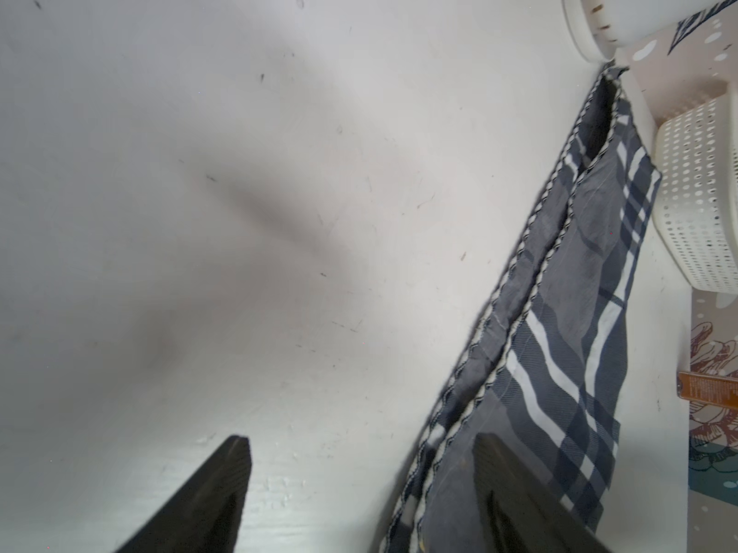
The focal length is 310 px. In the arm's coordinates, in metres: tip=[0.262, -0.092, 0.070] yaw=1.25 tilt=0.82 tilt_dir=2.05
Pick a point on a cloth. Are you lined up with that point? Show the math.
Cloth: pixel (536, 381)
Going straight down, the gripper lands at: (288, 397)
Gap right in the image ≈ 0.198 m
Gap up in the image ≈ -0.019 m, after correcting for the viewing angle (in raw pixels, the point is above the landing spot)
Image right, in the arm's axes = (cos(yaw), sin(yaw)) = (cos(1.25), sin(1.25)) = (0.315, 0.949)
Image up, in the arm's axes = (-sin(yaw), cos(yaw)) = (-0.949, 0.315)
Move = gap right × image right + gap up × image up = 0.198 × (0.315, 0.949) + (-0.019) × (-0.949, 0.315) = (0.080, 0.182) m
Goal = tip + move = (0.262, -0.092) + (0.080, 0.182) = (0.342, 0.090) m
Length of the move = √(0.080² + 0.182²) = 0.199 m
Lined up (within 0.02 m)? 0.199 ≥ 0.02, so no
